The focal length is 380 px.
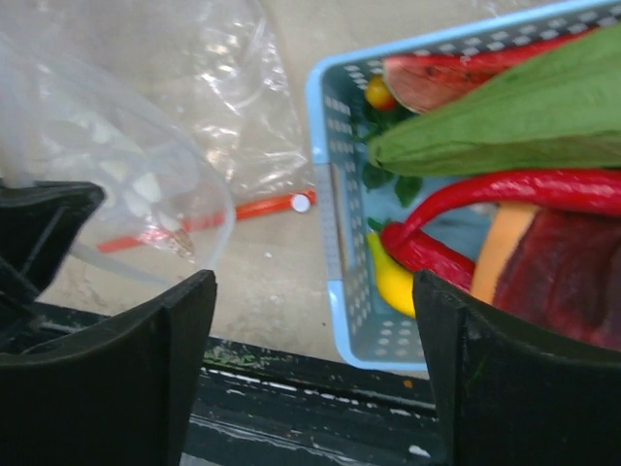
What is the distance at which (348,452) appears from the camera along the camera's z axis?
0.372 metres

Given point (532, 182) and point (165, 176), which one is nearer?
point (532, 182)

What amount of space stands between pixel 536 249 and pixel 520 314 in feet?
0.138

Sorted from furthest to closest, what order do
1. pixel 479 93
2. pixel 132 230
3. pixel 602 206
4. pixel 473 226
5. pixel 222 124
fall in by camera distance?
pixel 132 230 > pixel 222 124 > pixel 473 226 > pixel 479 93 > pixel 602 206

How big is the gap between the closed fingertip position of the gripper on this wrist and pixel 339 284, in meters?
0.115

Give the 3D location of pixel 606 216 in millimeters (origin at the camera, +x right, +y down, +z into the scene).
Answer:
(167, -12, 216)

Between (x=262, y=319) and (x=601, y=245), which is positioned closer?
(x=601, y=245)

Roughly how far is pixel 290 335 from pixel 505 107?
10.58 inches

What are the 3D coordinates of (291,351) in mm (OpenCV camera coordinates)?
(-25, 113, 379)

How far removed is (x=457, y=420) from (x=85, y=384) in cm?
9.3

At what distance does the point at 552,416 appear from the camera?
63mm

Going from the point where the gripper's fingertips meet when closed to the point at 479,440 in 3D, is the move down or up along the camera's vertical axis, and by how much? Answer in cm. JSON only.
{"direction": "down", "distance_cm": 3.3}

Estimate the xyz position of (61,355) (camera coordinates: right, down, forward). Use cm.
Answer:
(-4.6, 2.1, 6.8)

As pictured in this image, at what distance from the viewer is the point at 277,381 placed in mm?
388

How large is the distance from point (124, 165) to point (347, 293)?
0.846 ft

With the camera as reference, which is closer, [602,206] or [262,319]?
[602,206]

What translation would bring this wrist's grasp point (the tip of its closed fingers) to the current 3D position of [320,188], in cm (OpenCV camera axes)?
(0.4, -4.9, 10.5)

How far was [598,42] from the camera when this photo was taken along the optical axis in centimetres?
20.0

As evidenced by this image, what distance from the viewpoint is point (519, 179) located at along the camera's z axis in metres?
0.231

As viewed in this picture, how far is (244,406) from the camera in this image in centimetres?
40.1

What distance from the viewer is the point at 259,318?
15.06 inches

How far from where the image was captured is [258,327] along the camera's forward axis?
1.262 ft

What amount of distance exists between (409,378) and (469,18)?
0.992ft

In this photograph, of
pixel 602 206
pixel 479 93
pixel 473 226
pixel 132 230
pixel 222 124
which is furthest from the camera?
pixel 132 230

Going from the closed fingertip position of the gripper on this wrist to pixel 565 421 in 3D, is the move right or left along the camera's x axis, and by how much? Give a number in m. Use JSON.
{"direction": "right", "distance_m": 0.041}

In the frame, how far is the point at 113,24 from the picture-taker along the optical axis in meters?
0.374

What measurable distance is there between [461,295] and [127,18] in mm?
413
